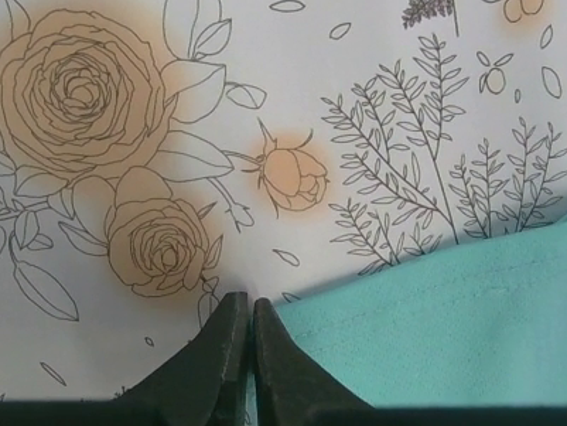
Q: Find the depth of the spot at pixel (x=74, y=68). (Unit: centimetres) Just the number.
A: 12.9
Q: What distance separates the spot at pixel (x=74, y=68) from the teal fabric at (x=518, y=309) in centimetres? Just the number.
A: 14.4
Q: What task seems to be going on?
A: Handling a cloth, perhaps folding or moving it
Q: The spot at pixel (x=228, y=307) or the teal fabric at (x=518, y=309), which one's closer?
A: spot at pixel (x=228, y=307)
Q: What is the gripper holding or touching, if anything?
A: The tips of its dark jaws are at the edge of a piece of teal cloth and seem to be touching or pinching it.
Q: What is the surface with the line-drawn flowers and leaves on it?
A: It looks like a white sheet or covering printed with outlined flowers and leaves, some tinted orange.
Q: Is the spot at pixel (x=178, y=122) located more distant from the camera compared to the spot at pixel (x=433, y=340)?
A: No.
